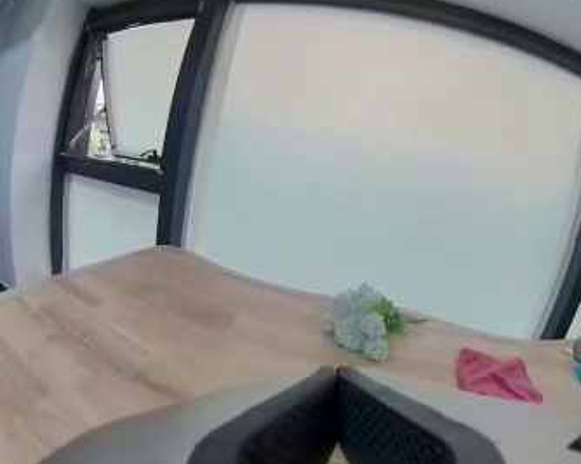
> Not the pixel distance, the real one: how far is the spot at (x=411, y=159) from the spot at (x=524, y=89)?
Just about 0.545 metres.
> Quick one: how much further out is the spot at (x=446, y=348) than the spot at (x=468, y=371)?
About 0.090 metres.
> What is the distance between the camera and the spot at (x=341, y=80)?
Looks like 0.858 metres.
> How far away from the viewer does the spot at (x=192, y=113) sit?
Looks like 0.949 metres.
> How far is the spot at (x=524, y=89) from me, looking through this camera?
It's about 0.671 metres away.
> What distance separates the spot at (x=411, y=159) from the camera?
Looks like 0.833 metres.
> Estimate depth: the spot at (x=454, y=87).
Looks like 0.752 metres.
